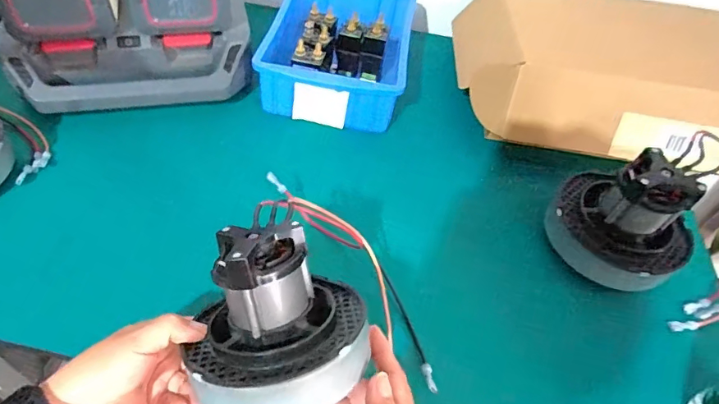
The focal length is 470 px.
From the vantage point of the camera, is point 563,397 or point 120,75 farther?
point 120,75

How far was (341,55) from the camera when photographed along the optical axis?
2.102ft

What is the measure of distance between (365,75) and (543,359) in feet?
1.326

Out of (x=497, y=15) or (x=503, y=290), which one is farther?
(x=497, y=15)

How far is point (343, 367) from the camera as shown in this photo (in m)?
0.285

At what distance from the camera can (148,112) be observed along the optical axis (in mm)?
531

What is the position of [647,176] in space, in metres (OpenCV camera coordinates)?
(0.251, -0.022, 0.439)

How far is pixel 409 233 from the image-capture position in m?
0.515

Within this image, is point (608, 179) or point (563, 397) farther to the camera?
point (608, 179)

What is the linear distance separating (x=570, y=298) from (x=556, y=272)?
3.1 cm

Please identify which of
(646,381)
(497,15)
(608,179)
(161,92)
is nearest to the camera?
(646,381)

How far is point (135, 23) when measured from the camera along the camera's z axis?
1.735ft

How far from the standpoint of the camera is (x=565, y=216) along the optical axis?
492mm

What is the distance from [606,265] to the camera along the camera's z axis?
0.463 m

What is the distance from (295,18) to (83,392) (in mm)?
557

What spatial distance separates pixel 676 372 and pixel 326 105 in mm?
438

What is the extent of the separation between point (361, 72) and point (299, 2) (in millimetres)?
150

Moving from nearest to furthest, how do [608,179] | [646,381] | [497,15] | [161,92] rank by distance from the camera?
[646,381]
[608,179]
[161,92]
[497,15]

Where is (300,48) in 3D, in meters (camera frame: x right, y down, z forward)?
(-0.070, -0.179, 0.547)

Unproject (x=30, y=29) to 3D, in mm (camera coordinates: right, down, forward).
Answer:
(-357, -187, 486)

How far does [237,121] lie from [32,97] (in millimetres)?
228

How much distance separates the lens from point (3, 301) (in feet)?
1.751

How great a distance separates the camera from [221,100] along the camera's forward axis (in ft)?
1.849
